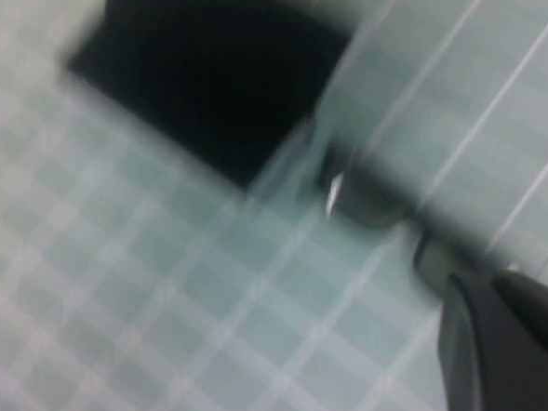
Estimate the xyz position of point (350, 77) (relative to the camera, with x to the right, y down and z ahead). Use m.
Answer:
(0.053, -0.090, 0.397)

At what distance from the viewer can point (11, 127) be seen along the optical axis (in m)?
0.437

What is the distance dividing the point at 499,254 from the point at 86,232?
0.278 meters

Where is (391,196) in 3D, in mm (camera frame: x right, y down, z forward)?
(77, -6, 369)

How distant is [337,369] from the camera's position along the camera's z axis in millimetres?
350

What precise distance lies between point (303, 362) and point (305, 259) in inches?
2.55

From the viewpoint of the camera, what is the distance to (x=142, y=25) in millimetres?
395

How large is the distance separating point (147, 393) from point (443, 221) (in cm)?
22.2

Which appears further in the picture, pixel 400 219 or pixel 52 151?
pixel 52 151

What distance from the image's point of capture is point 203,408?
0.362 m

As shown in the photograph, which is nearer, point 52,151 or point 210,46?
point 210,46

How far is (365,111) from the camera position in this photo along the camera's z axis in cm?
38.8

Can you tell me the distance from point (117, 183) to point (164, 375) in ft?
0.456

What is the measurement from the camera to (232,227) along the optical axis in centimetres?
38.5

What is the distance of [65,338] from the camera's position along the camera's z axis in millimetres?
392

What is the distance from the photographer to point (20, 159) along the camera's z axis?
42.9 cm

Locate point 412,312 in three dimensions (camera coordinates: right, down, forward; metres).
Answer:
(0.086, 0.066, 0.349)

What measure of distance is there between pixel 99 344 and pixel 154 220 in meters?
0.092

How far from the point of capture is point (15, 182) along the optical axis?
0.426 meters

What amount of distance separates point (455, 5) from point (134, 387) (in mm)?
341
